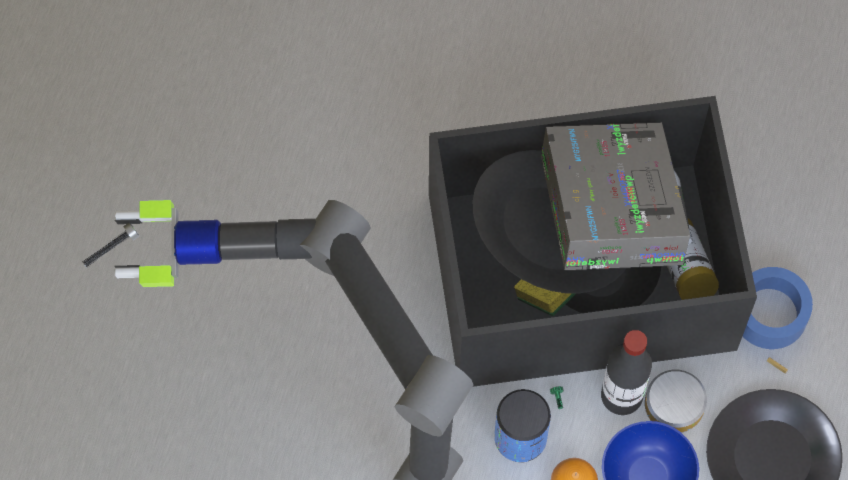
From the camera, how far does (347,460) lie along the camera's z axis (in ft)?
11.245

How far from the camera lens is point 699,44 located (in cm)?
366.7

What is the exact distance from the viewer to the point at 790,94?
11.934ft

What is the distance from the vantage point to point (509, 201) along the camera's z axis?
337.6 cm

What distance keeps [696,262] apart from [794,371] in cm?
23.2

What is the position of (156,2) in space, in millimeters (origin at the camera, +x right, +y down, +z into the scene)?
(-402, -357, 3690)

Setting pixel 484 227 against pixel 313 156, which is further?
pixel 313 156

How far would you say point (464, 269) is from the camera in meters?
3.530

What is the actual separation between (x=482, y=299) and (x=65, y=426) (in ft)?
2.023

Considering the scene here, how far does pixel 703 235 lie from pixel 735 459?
0.338 meters

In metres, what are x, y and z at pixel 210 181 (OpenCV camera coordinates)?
(-0.312, -0.085, 3.583)

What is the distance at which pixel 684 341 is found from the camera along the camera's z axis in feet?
11.206

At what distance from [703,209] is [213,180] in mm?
714

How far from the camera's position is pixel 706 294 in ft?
11.160

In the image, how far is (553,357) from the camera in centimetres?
339.8

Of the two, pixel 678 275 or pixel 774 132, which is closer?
pixel 678 275
